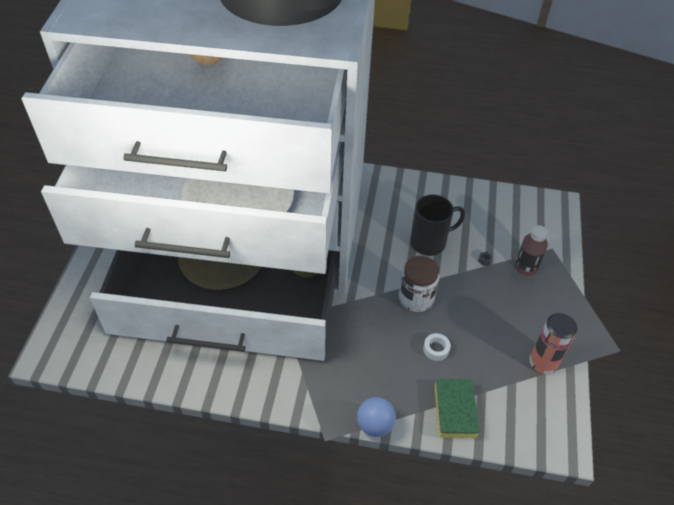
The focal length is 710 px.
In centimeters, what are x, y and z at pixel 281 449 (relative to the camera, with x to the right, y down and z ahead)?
(-17.0, 60.8, 218.0)

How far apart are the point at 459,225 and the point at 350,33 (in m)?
0.586

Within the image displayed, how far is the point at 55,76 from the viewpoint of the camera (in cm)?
100.2

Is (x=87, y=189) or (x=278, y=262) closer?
(x=278, y=262)

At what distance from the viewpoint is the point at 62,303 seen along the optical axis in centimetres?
138.6

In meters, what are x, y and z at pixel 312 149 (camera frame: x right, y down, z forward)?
(-0.032, -0.138, 0.942)

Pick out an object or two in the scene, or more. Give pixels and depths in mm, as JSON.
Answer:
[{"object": "ball", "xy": [376, 416], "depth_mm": 1183}, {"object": "can", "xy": [552, 343], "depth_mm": 1228}]

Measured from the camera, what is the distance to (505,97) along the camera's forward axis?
128.10 inches

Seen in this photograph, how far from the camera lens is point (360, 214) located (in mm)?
1548

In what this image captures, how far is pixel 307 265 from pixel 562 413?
1.822 ft

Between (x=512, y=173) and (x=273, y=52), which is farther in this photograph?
(x=512, y=173)

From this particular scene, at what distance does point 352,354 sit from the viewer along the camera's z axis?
52.32 inches

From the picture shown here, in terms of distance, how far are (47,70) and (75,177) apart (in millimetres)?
2504

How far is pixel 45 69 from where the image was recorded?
3.307m

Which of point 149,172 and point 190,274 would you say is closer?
point 149,172

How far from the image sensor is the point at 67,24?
1015 millimetres

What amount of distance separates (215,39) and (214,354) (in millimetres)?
592

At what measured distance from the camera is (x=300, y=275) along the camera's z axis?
1393 mm
